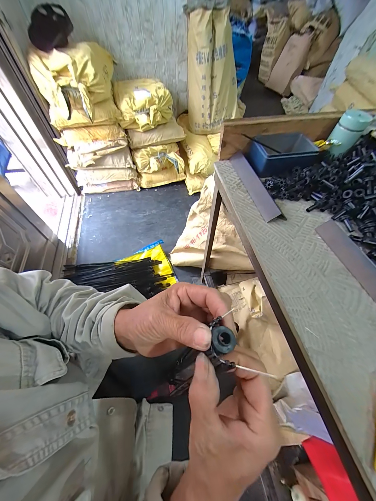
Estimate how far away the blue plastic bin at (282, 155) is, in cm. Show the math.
Endpoints: (245, 157), (319, 151)
Real size ≈ 19.9 cm
Apparent size = √((319 − 245)² + (157 − 151)²) = 74 px
Focal length ≈ 190 px
Depth = focal length × real size / apparent size = 190 × 19.9 / 74 = 51.1 cm
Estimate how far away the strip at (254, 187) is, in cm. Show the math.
Endpoints: (232, 156), (275, 219)
Real size ≈ 18.7 cm
Apparent size = √((275 − 232)² + (219 − 156)²) = 76 px
Depth = focal length × real size / apparent size = 190 × 18.7 / 76 = 46.8 cm
